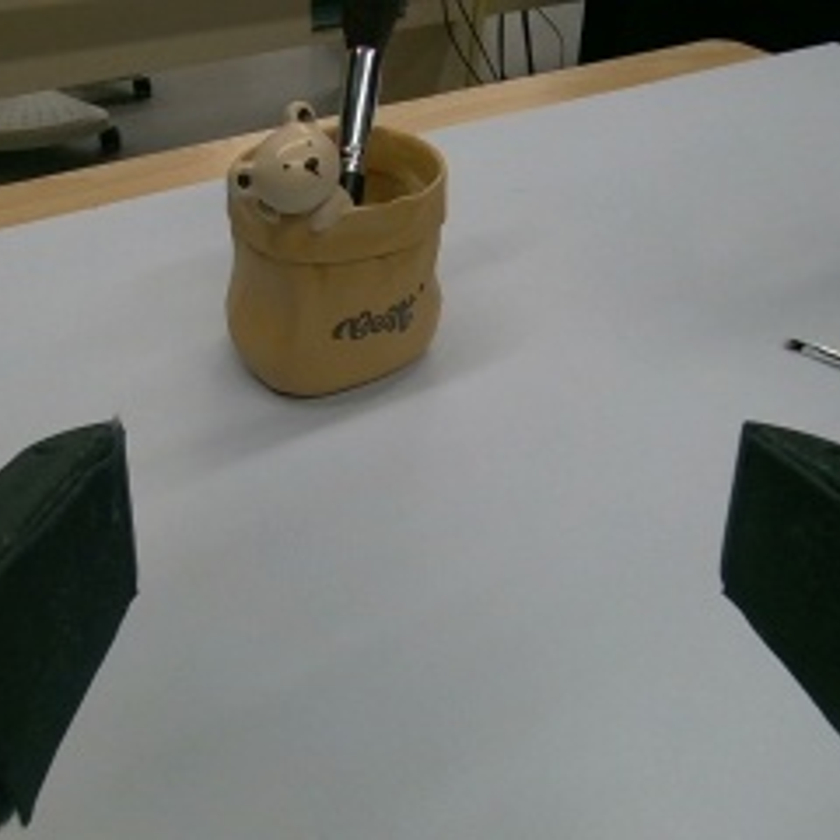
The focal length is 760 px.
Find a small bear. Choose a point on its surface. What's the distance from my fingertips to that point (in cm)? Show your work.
Where the fingertips would meet: at (416, 470), depth: about 11.4 cm
Small bear: at (285, 180), depth: about 23.0 cm
Forward = object depth - fingertip depth = 23.0 - 11.4 = 11.6 cm
Right of the fingertips: about -3.0 cm
Down from the fingertips: about -8.0 cm
Total distance = sqrt(forward^2 + right^2 + down^2) = sqrt(11.6^2 + (-3.0)^2 + (-8.0)^2) = 14.4 cm
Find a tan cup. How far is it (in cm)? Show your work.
Pixel: (330, 295)
Edge pixels: (236, 260), (435, 260)
Size in pixels = 435 - 236 = 199 px
Physical size: about 7.3 cm
Distance = focal length * physical size / size in pixels = 760 * 7.3 / 199 = 27.9 cm
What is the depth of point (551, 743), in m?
0.197
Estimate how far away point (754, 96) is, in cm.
52.6
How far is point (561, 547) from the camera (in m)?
0.244
